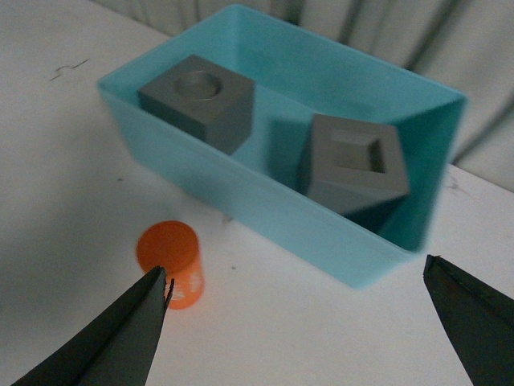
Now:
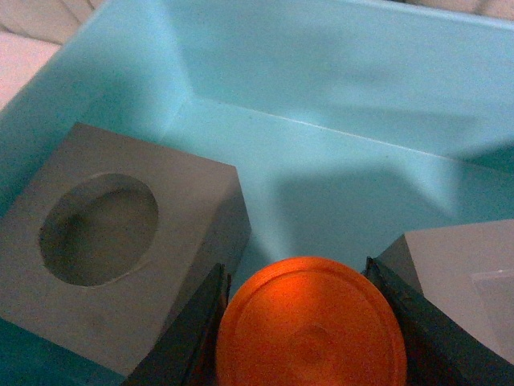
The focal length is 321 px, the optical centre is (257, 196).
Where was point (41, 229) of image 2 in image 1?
[174, 82]
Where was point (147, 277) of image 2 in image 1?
[213, 103]
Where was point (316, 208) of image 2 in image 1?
[286, 135]
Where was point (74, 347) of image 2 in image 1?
[184, 114]
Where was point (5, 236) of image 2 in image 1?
[159, 81]
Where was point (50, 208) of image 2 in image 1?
[178, 77]
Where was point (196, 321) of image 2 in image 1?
on the gripper
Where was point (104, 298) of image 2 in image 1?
[196, 105]
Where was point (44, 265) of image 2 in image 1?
[174, 92]
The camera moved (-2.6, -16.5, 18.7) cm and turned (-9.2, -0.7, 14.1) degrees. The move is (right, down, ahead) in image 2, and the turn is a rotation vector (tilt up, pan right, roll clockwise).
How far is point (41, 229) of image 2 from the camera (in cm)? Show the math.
In image 1: (174, 82)
Lens distortion: small
With the camera's turn undone = (174, 82) rotated by (9.2, 0.7, -14.1) degrees = (139, 47)
Shift in y = 47 - 229 = -182 px
Pixels from centre = 47 - 196 = -149 px
Depth = (focal length * move down - pixels from centre * move ahead) / shift = (321 * (-16.5) - (-149) * 18.7) / (-182) = (-5296.5 - (-2786.3)) / (-182) = -2510.2 / (-182) = 13.8 cm
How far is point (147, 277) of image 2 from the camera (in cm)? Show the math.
In image 1: (213, 103)
Lens distortion: small
With the camera's turn undone = (213, 103) rotated by (9.2, 0.7, -14.1) degrees = (185, 59)
Shift in y = 59 - 277 = -218 px
Pixels from centre = 59 - 196 = -137 px
Depth = (focal length * move down - pixels from centre * move ahead) / shift = (321 * (-16.5) - (-137) * 18.7) / (-218) = (-5296.5 - (-2561.9)) / (-218) = -2734.6 / (-218) = 12.5 cm
